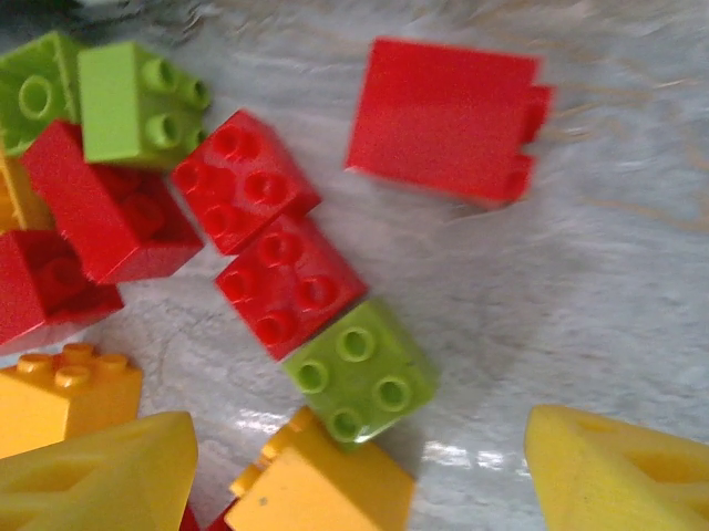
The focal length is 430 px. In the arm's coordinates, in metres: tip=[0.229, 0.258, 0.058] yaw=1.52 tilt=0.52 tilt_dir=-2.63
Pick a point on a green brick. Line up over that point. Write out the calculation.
Green brick: at (362, 375)
Where the gripper would land: (384, 398)
Gap right in the image: about -0.006 m
Gap up in the image: about 0.006 m
Image right, in the arm's axes = (cos(yaw), sin(yaw)) = (cos(1.52), sin(1.52)) = (0.051, 0.999)
Image up, in the arm's axes = (-sin(yaw), cos(yaw)) = (-0.999, 0.051)
Move = gap right * image right + gap up * image up = -0.006 * (0.051, 0.999) + 0.006 * (-0.999, 0.051) = (-0.006, -0.006) m
Target = tip + move = (0.229, 0.258) + (-0.006, -0.006) = (0.223, 0.252) m
Length of the move = sqrt((-0.006)^2 + (-0.006)^2) = 0.008 m
Lined up before moving (within 0.02 m)? 0.008 < 0.02, so yes
